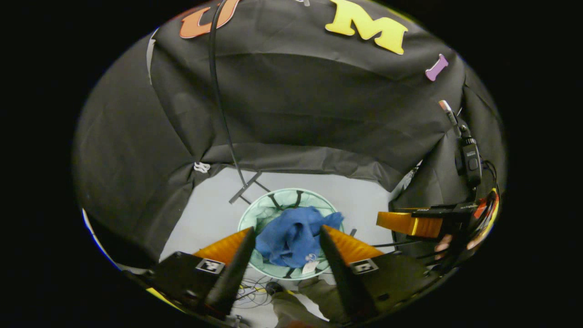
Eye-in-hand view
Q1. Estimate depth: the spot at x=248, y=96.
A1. 56.1 centimeters

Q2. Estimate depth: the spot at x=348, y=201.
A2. 100.6 centimeters

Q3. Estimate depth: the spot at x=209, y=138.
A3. 82.0 centimeters

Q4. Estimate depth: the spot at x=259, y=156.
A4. 96.7 centimeters

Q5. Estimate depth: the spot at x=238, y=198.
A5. 102.4 centimeters

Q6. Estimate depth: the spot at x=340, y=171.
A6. 104.2 centimeters

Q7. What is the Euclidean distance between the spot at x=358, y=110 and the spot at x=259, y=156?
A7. 68.9 centimeters

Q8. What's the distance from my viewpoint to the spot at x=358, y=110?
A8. 56.1 centimeters

